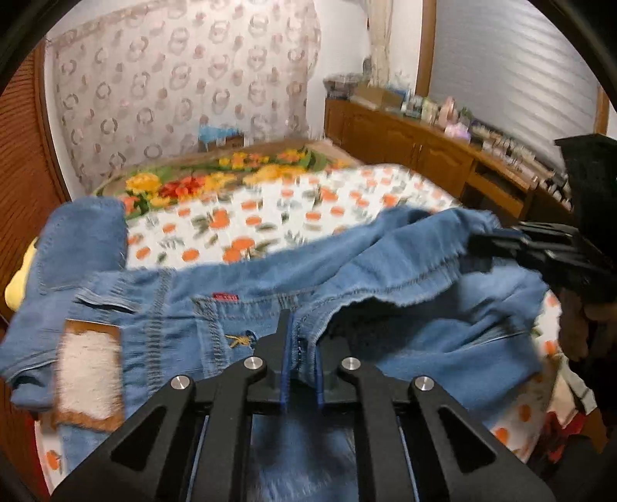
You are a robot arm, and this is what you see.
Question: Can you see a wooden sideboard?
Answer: Yes

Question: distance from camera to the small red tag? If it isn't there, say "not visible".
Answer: 17.2 cm or so.

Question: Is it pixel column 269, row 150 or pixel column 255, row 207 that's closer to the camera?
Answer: Going with pixel column 255, row 207.

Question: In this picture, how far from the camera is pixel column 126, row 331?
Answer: Looks like 11.6 cm.

